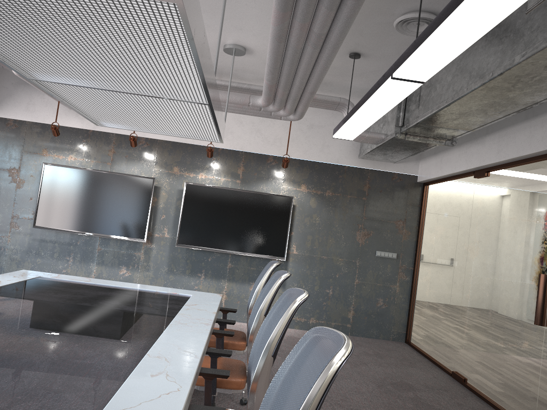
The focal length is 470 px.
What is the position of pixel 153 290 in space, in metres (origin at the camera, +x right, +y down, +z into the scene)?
(-1.09, 0.77, 4.30)

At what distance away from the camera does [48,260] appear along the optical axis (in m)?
6.90

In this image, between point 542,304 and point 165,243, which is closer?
point 542,304

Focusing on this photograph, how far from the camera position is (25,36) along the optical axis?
8.49 ft

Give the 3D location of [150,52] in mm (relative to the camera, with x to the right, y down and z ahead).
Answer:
(-670, -833, 2589)

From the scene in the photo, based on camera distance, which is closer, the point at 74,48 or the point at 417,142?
the point at 74,48

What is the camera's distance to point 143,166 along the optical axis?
7036 mm

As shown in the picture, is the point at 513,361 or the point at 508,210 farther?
the point at 508,210

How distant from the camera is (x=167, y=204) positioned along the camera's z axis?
7.03 m

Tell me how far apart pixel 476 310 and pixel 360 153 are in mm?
2850

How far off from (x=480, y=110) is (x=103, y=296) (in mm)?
3473

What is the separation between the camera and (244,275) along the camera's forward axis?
7.05m

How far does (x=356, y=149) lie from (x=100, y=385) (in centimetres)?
591

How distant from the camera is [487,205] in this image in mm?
5263

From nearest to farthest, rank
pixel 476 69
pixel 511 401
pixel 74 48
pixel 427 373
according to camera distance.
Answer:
pixel 74 48 → pixel 476 69 → pixel 511 401 → pixel 427 373

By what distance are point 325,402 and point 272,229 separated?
319cm

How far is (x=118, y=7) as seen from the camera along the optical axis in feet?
6.77

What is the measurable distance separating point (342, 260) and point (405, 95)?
4.27 meters

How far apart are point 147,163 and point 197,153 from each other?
0.75 metres

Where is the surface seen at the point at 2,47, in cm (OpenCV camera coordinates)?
(-163, -95, 284)

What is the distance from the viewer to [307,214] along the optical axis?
7144mm

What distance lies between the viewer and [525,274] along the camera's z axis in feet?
14.4

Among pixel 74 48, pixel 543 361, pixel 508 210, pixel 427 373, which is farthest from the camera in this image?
pixel 427 373
